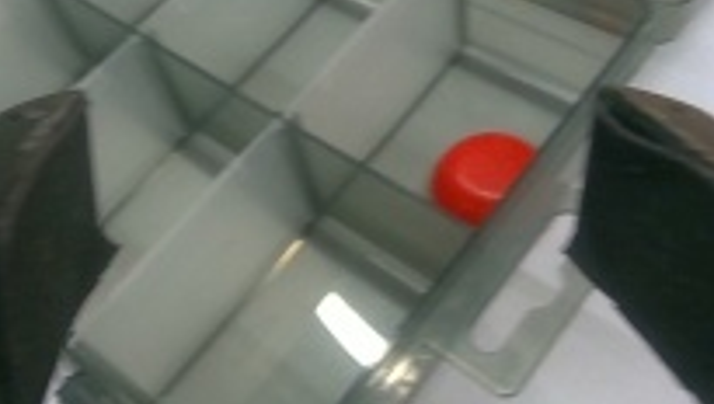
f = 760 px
<question>So how far away from us is the point at (269, 402) in this picture in millimetres? Just the number.</question>
<answer>174</answer>
<question>Find the depth of the point at (311, 235). Report lengths in millimetres. Just the number.</question>
<answer>192</answer>
<question>Report the depth difference of the point at (673, 60) with respect to the point at (294, 151). Report lengths in millimetres. Just the number.</question>
<answer>37</answer>
<question>What is the distance between the camera and the point at (388, 318) in millimetres? Just the number.</question>
<answer>179</answer>
